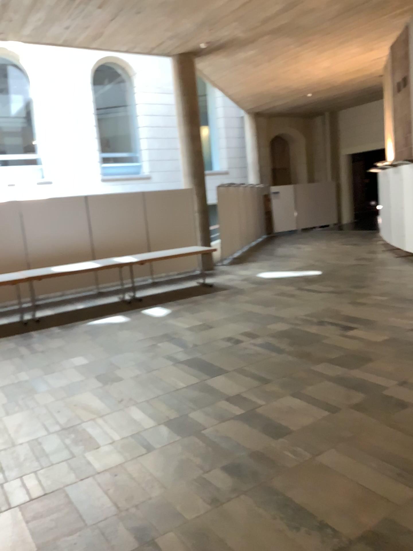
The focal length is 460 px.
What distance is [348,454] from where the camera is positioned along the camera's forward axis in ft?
9.06

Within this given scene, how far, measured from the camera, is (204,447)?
2979mm

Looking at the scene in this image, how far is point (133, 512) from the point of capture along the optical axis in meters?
2.42

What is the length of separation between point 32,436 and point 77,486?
851 millimetres

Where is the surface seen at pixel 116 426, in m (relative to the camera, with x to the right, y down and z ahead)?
(-0.66, 1.16, 3.41)

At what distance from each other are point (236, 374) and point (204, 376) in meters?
0.30

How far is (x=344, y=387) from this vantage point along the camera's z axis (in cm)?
370

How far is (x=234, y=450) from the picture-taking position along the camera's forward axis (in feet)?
9.59

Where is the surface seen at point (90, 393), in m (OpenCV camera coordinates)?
(-1.01, 1.09, 4.06)

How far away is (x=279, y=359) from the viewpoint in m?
4.48

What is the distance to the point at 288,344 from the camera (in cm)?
489

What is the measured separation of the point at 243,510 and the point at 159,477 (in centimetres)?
58

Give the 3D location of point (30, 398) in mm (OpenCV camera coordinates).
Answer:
(-1549, 1136, 4082)

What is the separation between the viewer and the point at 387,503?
7.53 ft

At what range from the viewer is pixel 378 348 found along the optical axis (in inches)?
176

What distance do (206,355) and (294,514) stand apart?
8.57 ft
